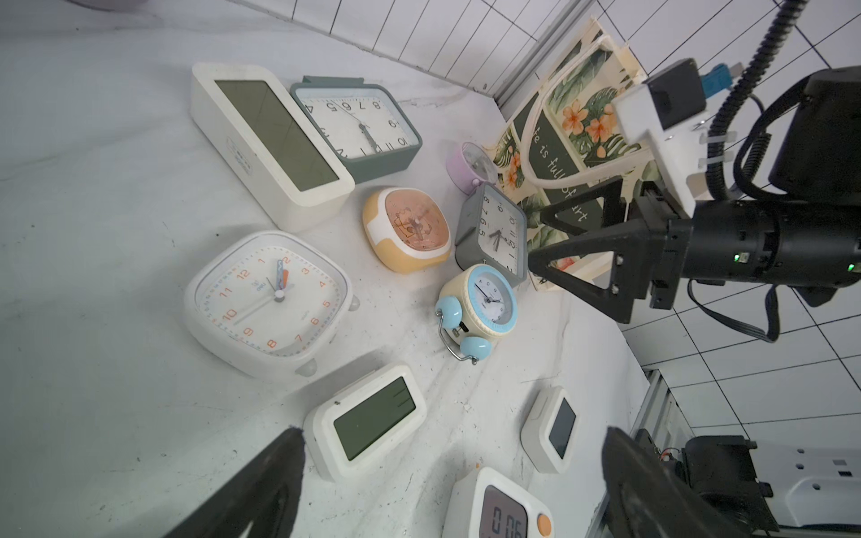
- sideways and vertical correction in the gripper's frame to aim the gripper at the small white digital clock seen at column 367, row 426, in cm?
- 5.8 cm to the left and 11.0 cm down
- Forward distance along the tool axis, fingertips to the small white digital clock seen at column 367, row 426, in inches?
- roughly 3.5 in
